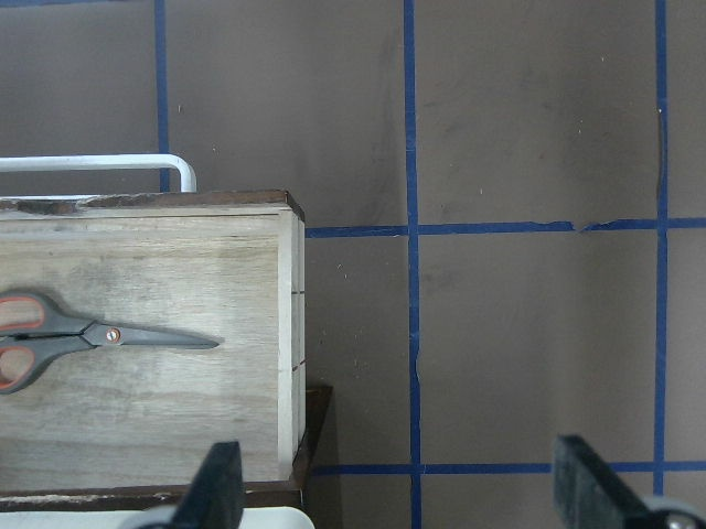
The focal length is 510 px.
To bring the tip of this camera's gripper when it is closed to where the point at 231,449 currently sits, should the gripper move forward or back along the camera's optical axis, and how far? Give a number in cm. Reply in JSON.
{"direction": "back", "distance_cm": 2.1}

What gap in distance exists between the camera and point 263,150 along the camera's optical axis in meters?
0.50

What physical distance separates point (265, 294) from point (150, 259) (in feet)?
0.31

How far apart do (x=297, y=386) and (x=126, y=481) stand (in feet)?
0.52

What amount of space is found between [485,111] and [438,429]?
314 mm

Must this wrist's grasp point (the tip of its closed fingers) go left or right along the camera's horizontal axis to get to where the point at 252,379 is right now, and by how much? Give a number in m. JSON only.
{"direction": "left", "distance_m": 0.089}

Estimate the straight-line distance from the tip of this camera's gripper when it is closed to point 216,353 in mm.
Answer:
258

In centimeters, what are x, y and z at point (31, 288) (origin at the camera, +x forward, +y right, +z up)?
(40.1, -25.3, -1.7)

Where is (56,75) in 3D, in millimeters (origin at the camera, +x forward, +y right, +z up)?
(507, -296, 190)

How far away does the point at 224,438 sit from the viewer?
38.6 centimetres

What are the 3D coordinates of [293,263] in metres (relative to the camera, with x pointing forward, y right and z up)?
(0.355, -0.042, 0.002)

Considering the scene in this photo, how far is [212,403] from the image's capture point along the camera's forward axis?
388 mm

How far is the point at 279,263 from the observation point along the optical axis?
0.34 metres

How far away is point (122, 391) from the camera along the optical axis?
15.43 inches

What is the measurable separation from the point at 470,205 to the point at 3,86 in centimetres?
47.9

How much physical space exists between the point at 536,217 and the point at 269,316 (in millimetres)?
276

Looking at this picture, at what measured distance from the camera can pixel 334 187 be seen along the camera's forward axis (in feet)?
1.65

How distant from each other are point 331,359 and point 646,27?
439 mm

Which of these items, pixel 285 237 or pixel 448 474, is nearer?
pixel 285 237

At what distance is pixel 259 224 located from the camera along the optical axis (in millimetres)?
364

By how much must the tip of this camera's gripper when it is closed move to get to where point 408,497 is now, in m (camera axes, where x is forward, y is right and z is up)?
(0.352, 0.042, -0.174)

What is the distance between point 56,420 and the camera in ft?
1.29

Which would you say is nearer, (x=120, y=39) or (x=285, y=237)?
(x=285, y=237)

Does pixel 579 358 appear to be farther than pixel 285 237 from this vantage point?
Yes

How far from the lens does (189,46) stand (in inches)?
19.69
